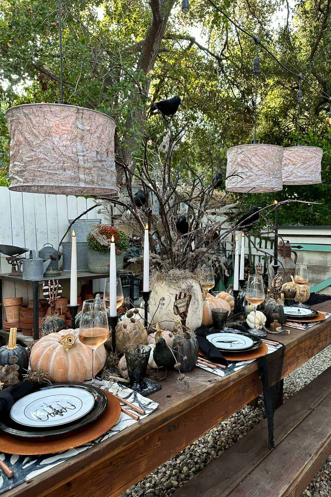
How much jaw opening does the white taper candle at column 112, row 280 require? Somewhere near 2 cm.
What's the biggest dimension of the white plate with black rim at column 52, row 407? Estimated 22 cm.
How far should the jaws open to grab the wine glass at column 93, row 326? I'd say 8 cm.
